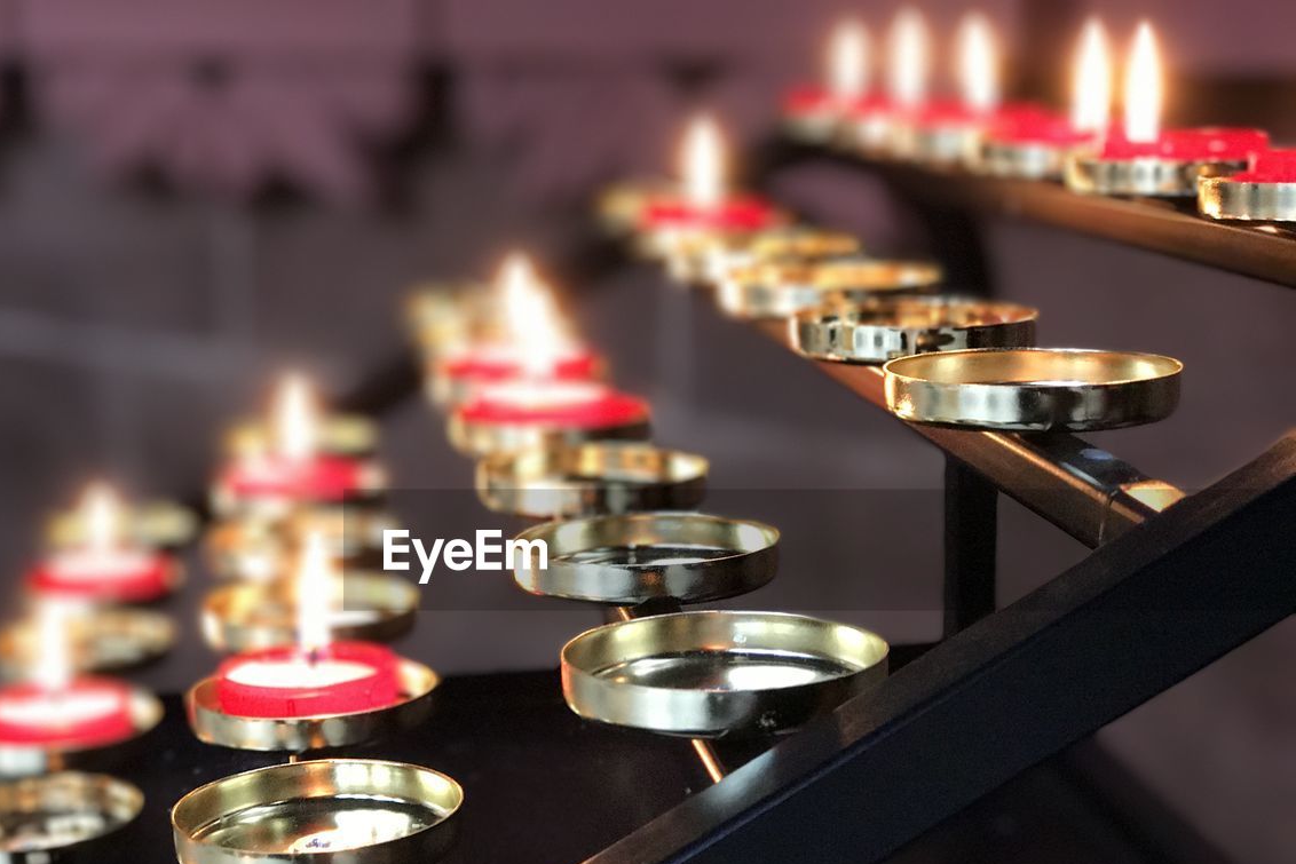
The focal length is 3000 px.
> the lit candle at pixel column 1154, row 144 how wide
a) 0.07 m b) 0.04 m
b
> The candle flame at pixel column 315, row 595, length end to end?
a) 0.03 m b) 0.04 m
a
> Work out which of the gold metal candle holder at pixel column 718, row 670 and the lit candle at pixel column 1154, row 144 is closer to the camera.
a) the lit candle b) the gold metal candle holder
b
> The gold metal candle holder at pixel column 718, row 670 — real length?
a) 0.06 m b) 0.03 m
a
